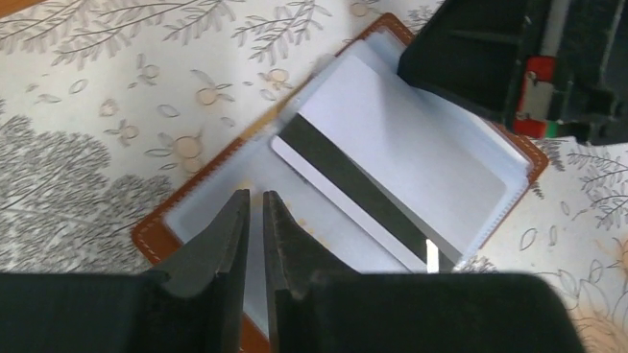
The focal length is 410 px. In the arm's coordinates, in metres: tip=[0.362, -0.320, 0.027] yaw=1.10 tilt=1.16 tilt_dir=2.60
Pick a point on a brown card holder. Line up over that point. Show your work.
Brown card holder: pixel (157, 242)
Going straight down, the gripper lands at: (250, 207)
Error right in the image ~ -0.035 m
Error up in the image ~ -0.015 m
Image right, in the arm's axes = (cos(yaw), sin(yaw)) = (cos(1.10), sin(1.10)) = (0.454, 0.891)
Image up, in the arm's axes = (-sin(yaw), cos(yaw)) = (-0.891, 0.454)
Move = error right * image right + error up * image up = -0.035 * (0.454, 0.891) + (-0.015) * (-0.891, 0.454) = (-0.003, -0.038) m
Target = tip + move = (0.362, -0.320) + (-0.003, -0.038) = (0.359, -0.358) m
Distance to move = sqrt((-0.003)**2 + (-0.038)**2) = 0.038 m
Already lined up (within 0.02 m)? 0.038 >= 0.02, so no
